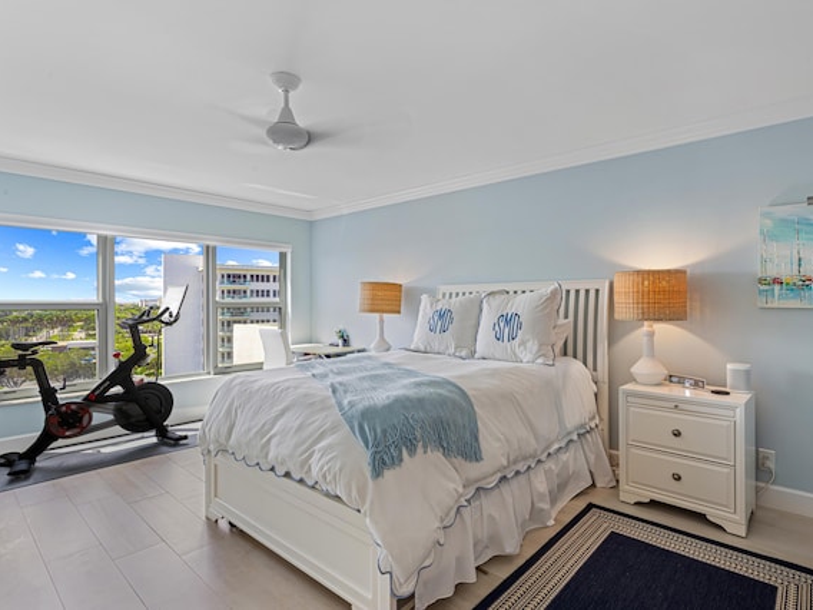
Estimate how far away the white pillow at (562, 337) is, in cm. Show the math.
Opposite edges: (569, 319), (556, 356)
Actual size ≈ 27.8 cm
Size in the image = √((569 - 556)² + (356 - 319)²) = 39 px
Focal length ≈ 450 px
Distance from the camera = focal length × actual size / size in the image = 450 × 27.8 / 39 = 320.8 cm
